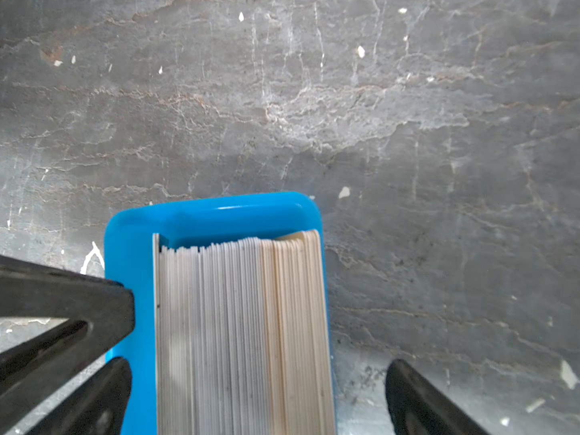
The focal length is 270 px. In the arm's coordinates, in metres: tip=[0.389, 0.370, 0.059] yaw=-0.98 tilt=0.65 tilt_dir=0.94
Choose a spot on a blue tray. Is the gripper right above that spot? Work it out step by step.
Blue tray: pixel (268, 215)
Where the gripper would land: (256, 371)
Gap right in the image: about 0.004 m
Gap up in the image: about 0.053 m
Image right, in the arm's axes = (cos(yaw), sin(yaw)) = (cos(-0.98), sin(-0.98)) = (0.557, -0.830)
Image up, in the arm's axes = (-sin(yaw), cos(yaw)) = (0.830, 0.557)
Move = gap right * image right + gap up * image up = 0.004 * (0.557, -0.830) + 0.053 * (0.830, 0.557) = (0.046, 0.026) m
Target = tip + move = (0.389, 0.370) + (0.046, 0.026) = (0.435, 0.396) m
Distance to move = sqrt(0.046^2 + 0.026^2) = 0.053 m
Lined up (within 0.02 m)? 0.053 >= 0.02, so no
